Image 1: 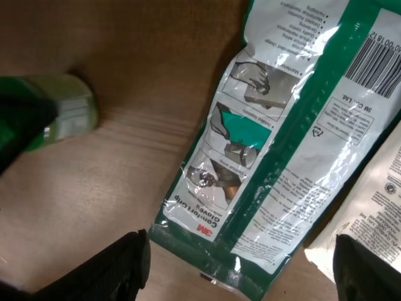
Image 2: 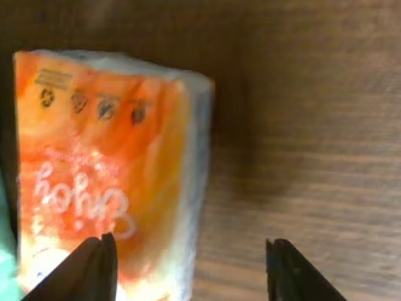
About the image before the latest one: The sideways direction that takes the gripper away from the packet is left.
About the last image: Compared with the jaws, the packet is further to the left in the image.
